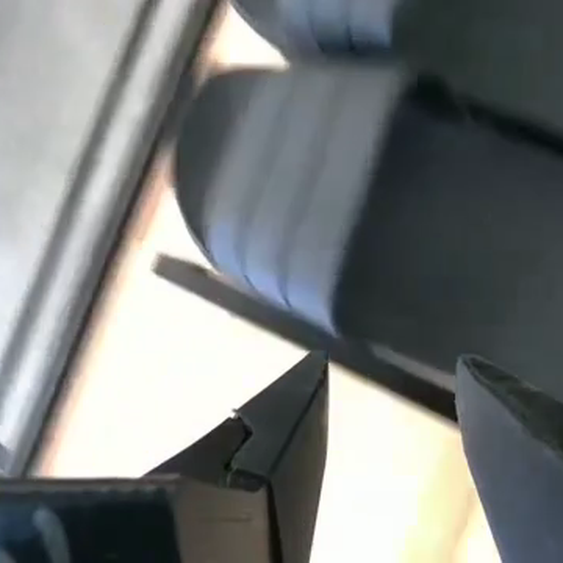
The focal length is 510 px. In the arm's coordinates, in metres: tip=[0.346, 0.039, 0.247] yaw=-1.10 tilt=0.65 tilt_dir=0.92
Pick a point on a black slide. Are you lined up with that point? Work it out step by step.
Black slide: pixel (413, 227)
Going straight down, the gripper lands at: (442, 385)
Offset right in the picture: about -0.007 m
Offset up in the picture: about 0.055 m
Picture right, in the arm's axes = (cos(yaw), sin(yaw)) = (cos(-1.10), sin(-1.10)) = (0.454, -0.891)
Picture up, in the arm's axes = (-sin(yaw), cos(yaw)) = (0.891, 0.454)
Move = offset right * picture right + offset up * picture up = -0.007 * (0.454, -0.891) + 0.055 * (0.891, 0.454) = (0.046, 0.031) m
New position = tip + move = (0.346, 0.039) + (0.046, 0.031) = (0.392, 0.070) m
Length of the move = sqrt(0.046^2 + 0.031^2) = 0.055 m
Lined up (within 0.02 m)? 0.055 >= 0.02, so no
